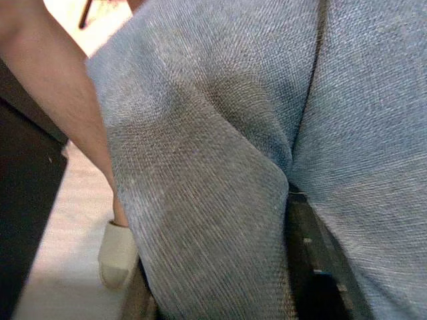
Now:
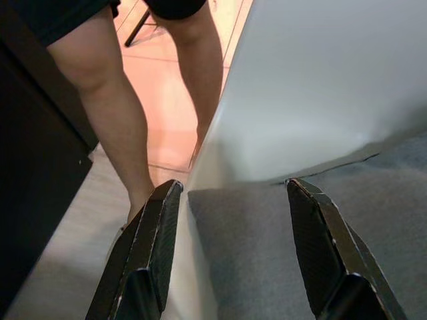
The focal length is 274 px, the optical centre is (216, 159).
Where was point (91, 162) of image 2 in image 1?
[66, 158]
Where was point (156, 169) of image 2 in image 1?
hidden
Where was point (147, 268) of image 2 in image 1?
on the gripper
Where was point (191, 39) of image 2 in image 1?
out of view
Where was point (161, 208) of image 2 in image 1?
on the gripper
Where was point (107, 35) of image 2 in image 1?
out of view
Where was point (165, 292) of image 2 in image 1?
on the gripper
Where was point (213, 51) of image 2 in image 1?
out of view
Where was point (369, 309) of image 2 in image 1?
on the gripper
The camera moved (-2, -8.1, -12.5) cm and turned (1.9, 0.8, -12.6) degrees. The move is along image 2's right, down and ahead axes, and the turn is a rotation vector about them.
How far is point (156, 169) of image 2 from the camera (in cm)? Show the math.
In image 1: hidden, so can't triangulate
Estimated depth ≈ 89.3 cm
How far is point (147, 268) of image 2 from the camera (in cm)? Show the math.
In image 1: it moves with the camera, so can't triangulate
Estimated depth ≈ 6.7 cm
